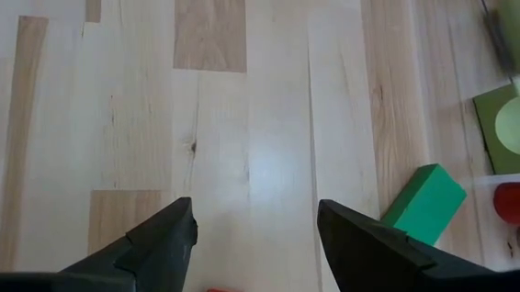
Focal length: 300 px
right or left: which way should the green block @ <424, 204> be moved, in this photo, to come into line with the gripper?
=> left
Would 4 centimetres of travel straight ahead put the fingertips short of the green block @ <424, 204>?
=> yes
